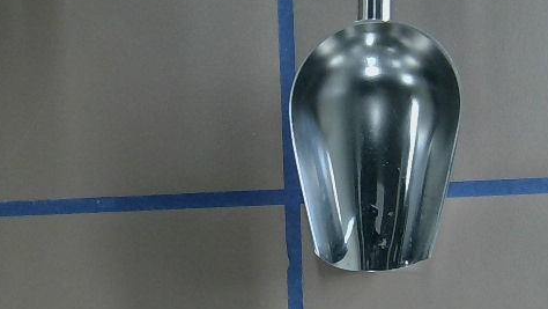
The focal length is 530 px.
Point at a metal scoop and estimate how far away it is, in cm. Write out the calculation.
Location: (374, 147)
Edges: (290, 99), (460, 99)
Size in pixels = 460 − 290 = 170 px
Actual size ≈ 9.5 cm
Distance from the camera = focal length × actual size ÷ size in pixels = 530 × 9.5 ÷ 170 = 29.6 cm
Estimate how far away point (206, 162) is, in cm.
34.6
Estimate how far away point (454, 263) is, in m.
0.338
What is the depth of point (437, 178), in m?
0.309
